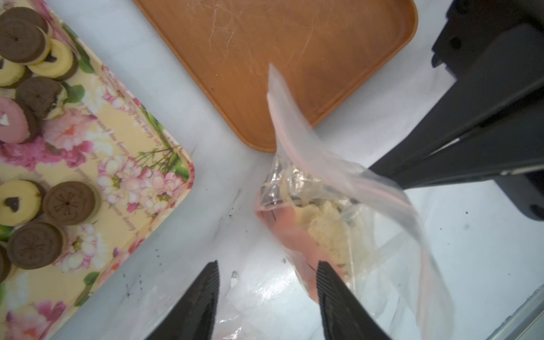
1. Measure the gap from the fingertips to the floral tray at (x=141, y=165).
13.1 centimetres from the fingertips.
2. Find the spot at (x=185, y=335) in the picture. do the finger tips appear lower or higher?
In the picture, the finger tips appear higher than the spot at (x=185, y=335).
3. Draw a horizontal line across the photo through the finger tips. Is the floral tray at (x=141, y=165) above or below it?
In the photo, the floral tray at (x=141, y=165) is above the finger tips.
